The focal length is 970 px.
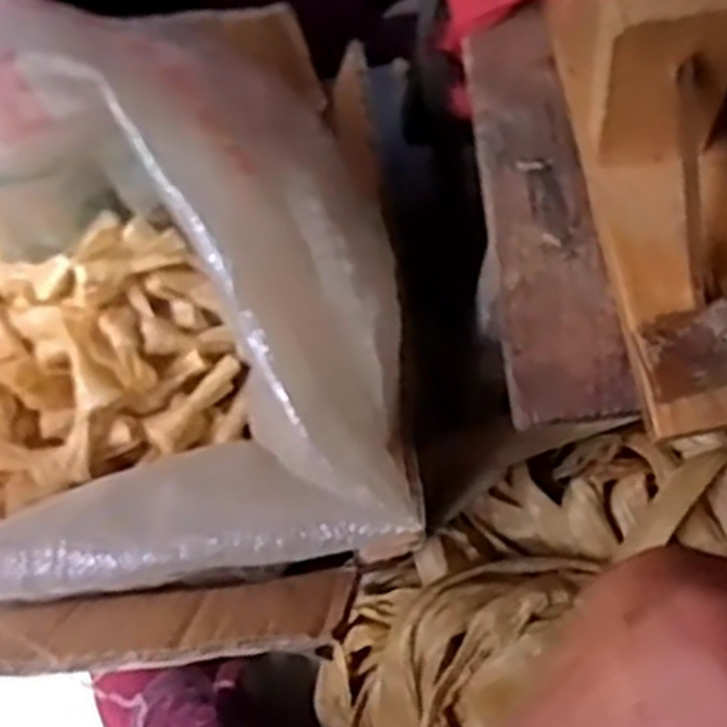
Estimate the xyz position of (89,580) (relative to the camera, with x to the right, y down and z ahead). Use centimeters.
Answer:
(-9.6, 7.7, 37.3)

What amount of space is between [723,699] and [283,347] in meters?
0.238

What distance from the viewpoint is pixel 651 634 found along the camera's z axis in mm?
166

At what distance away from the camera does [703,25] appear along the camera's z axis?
271 millimetres

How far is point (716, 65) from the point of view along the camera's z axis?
11.52 inches

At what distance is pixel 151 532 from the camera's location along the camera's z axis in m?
0.381

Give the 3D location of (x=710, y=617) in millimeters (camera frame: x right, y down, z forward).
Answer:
(59, 44, 162)

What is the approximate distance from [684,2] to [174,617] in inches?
14.56

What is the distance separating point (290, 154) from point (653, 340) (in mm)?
200

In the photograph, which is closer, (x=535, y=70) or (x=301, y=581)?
(x=535, y=70)

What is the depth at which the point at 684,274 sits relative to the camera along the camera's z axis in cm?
34.8

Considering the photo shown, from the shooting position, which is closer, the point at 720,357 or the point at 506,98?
the point at 720,357

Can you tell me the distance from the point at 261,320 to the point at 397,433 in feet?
0.381

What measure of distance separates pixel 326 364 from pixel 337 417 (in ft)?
0.075

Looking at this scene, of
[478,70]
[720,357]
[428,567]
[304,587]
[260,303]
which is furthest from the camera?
[428,567]

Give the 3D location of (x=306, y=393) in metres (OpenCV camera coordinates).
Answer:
(-0.020, 0.011, 0.368)

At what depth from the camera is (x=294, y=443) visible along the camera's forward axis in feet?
1.224

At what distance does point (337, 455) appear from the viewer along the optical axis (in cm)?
37.1

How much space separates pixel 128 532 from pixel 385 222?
0.190 m

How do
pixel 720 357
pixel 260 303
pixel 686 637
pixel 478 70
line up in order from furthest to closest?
pixel 478 70 > pixel 260 303 > pixel 720 357 > pixel 686 637

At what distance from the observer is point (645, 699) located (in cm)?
16.1

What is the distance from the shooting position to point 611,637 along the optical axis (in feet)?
0.566

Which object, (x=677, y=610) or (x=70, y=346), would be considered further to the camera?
(x=70, y=346)
